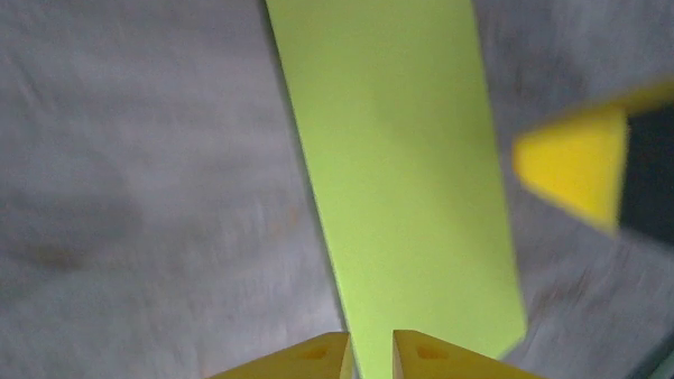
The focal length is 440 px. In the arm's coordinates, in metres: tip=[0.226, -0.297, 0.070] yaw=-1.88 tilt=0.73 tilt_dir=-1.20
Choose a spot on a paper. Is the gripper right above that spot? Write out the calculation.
Paper: pixel (370, 5)
Going straight down, the gripper lands at: (266, 298)
Gap right in the picture ≈ 0.038 m
Gap up in the picture ≈ 0.101 m
Picture right, in the arm's axes = (cos(yaw), sin(yaw)) = (cos(-1.88), sin(-1.88)) = (-0.304, -0.953)
Picture up, in the arm's axes = (-sin(yaw), cos(yaw)) = (0.953, -0.304)
Move = gap right * picture right + gap up * picture up = 0.038 * (-0.304, -0.953) + 0.101 * (0.953, -0.304) = (0.085, -0.067) m
Goal = tip + move = (0.226, -0.297) + (0.085, -0.067) = (0.311, -0.364) m
Length of the move = sqrt(0.085^2 + (-0.067)^2) = 0.108 m
Lined up (within 0.02 m)? 0.108 >= 0.02, so no
